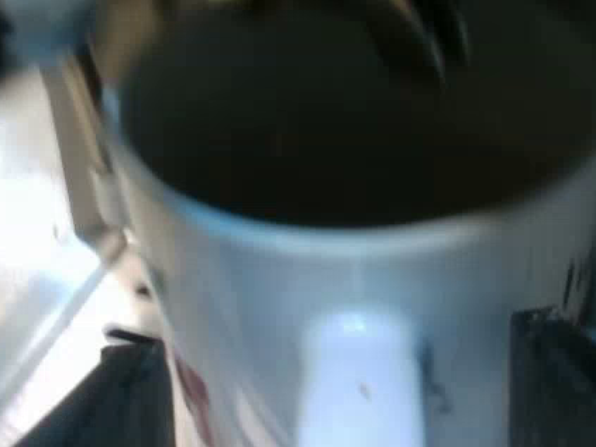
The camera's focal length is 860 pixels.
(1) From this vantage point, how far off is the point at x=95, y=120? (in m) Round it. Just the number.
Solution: 0.23
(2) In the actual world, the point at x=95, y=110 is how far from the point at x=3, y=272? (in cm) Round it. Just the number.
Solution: 13
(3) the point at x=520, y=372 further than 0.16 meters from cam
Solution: no
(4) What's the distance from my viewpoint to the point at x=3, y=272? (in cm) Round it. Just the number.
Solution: 33
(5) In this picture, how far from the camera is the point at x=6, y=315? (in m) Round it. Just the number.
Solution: 0.24
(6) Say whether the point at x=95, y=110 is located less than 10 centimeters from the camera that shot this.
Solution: no
